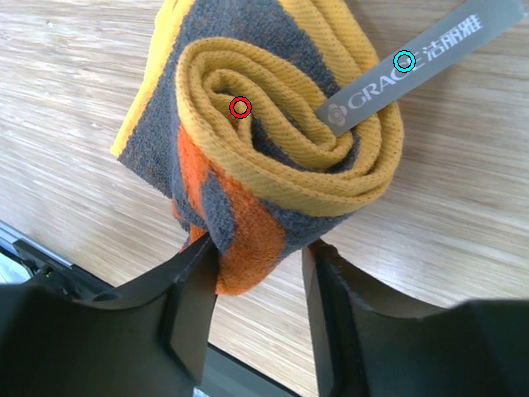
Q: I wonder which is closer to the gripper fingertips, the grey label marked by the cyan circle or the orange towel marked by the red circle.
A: the orange towel
